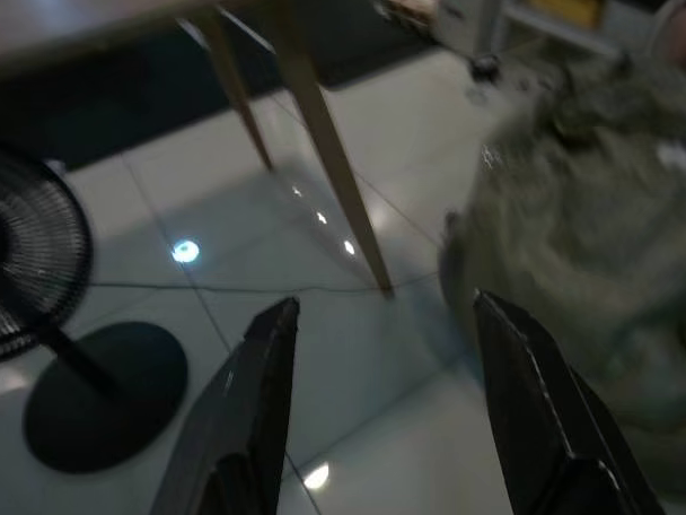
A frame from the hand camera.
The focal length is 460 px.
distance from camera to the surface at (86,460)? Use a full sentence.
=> In camera coordinates, the surface at (86,460) has a depth of 90.8 cm.
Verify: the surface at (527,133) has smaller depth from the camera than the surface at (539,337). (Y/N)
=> N
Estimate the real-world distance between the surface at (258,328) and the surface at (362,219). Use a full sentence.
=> As the crow flies, the surface at (258,328) to the surface at (362,219) is 80.6 cm.
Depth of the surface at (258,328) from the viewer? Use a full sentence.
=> The estimated depth of the surface at (258,328) from the camera is 9.7 cm.
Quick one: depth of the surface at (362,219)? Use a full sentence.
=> Along the camera's viewing axis, the surface at (362,219) is 89.6 cm out.
